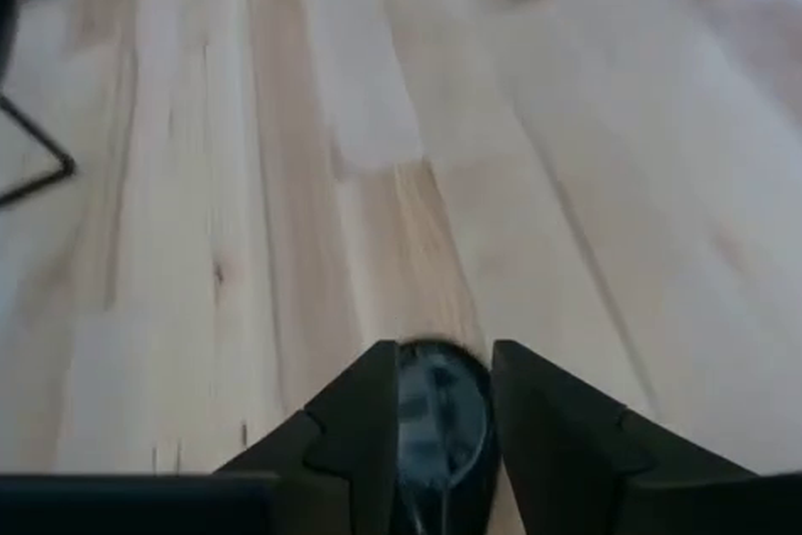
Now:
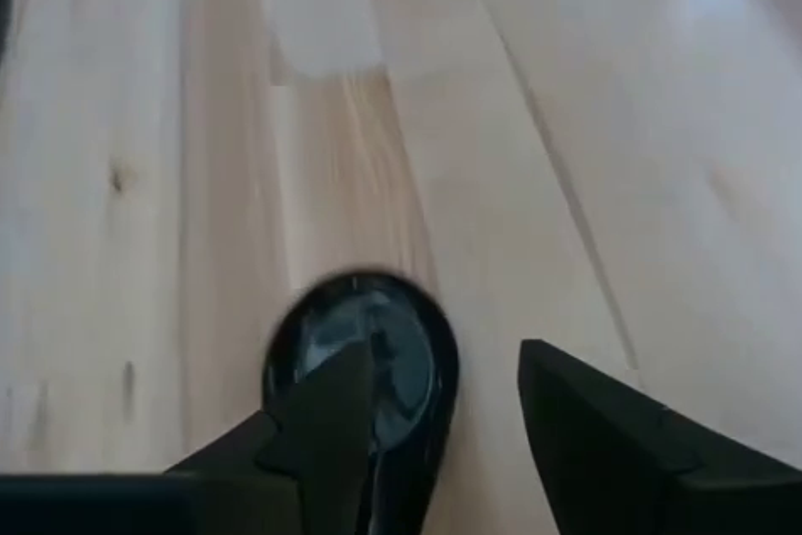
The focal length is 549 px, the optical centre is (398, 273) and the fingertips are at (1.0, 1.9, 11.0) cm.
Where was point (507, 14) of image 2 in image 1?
[529, 104]
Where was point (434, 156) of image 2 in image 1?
[476, 235]
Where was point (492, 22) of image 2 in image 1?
[517, 112]
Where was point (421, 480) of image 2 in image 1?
[482, 514]
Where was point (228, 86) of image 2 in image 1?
[301, 185]
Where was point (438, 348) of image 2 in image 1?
[489, 404]
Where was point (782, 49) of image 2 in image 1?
[772, 117]
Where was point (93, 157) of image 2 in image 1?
[198, 255]
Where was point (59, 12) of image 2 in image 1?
[159, 132]
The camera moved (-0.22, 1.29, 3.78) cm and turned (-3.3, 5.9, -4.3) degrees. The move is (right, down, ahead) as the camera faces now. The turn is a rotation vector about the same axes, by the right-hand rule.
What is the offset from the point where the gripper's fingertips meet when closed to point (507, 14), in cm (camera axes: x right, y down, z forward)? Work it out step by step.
Match in image 1: (529, 104)
Lens distortion: small
With the camera's turn undone = (529, 104) rotated by (3.3, -5.9, 4.3) degrees = (486, 81)
Parallax in y = 81 − 14 = 67 px
Pixels from centre = 81 − 273 = -192 px
Depth = (focal length × move down − pixels from centre × move ahead) / parallax = (549 × 1.29 − (-192) × 3.78) / 67 = (708.21 − (-725.76)) / 67 = 1433.97 / 67 = 21.4 cm
Right of the camera ≈ 4.3 cm
Down from the camera ≈ -10.2 cm
From the fingertips = (right, down, depth) − fingertips = (4.3, -10.2, 21.4) − (1.0, 1.9, 11.0) = (3.3, -12.1, 10.4) cm
Between the fingers? no
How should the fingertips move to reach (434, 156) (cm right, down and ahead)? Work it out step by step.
Match in image 1: (476, 235)
Lens distortion: small
With the camera's turn undone = (476, 235) rotated by (3.3, -5.9, 4.3) degrees = (423, 207)
Parallax in y = 207 − 156 = 51 px
Pixels from centre = 207 − 273 = -66 px
Depth = (focal length × move down − pixels from centre × move ahead) / parallax = (549 × 1.29 − (-66) × 3.78) / 51 = (708.21 − (-249.48)) / 51 = 957.69 / 51 = 18.8 cm
Right of the camera = (x − centre x) × depth / focal length = (434 − 398) × 18.8 / 549 = 1.2 cm
Down from the camera = (y − centre y) × depth / focal length = (156 − 273) × 18.8 / 549 = -4.0 cm
From the fingertips = (right, down, depth) − fingertips = (1.2, -4.0, 18.8) − (1.0, 1.9, 11.0) = (0.2, -5.9, 7.8) cm
Between the fingers? no
